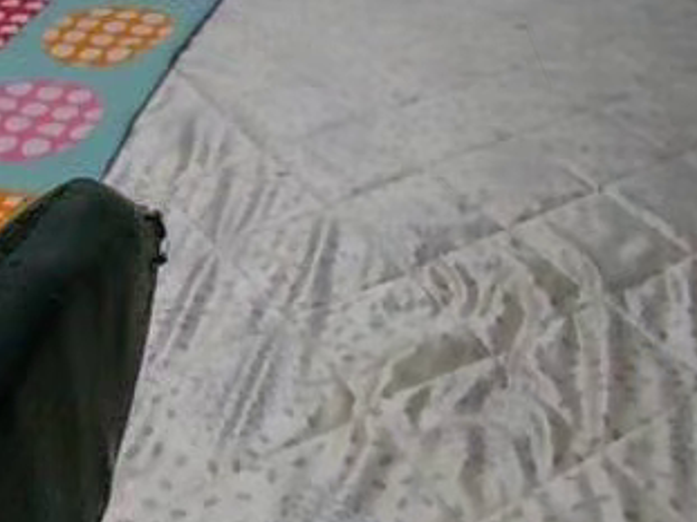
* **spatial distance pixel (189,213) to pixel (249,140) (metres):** 0.107
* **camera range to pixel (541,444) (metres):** 0.528
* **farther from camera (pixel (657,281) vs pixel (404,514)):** pixel (657,281)
